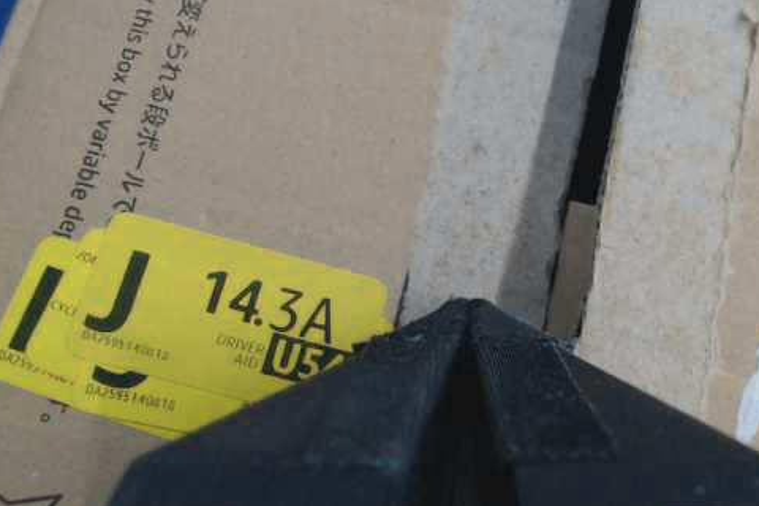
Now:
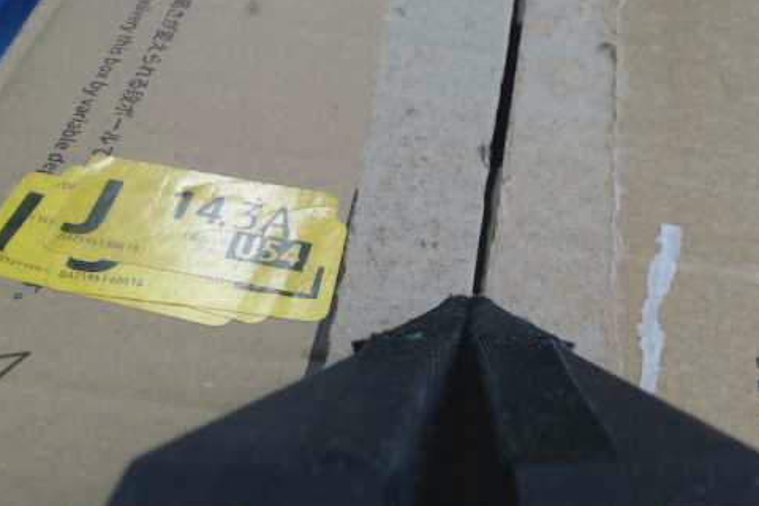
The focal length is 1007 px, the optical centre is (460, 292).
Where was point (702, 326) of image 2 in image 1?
out of view
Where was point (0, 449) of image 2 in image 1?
out of view
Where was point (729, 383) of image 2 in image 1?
out of view
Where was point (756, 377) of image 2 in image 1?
out of view
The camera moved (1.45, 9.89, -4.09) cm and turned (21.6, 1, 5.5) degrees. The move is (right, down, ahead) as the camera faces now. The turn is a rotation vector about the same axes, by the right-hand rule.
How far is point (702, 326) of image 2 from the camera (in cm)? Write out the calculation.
Match in image 1: out of view, so can't triangulate
Depth ≈ 17.8 cm
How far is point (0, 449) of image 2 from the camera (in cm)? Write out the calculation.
Match in image 1: out of view, so can't triangulate
Depth ≈ 16.3 cm
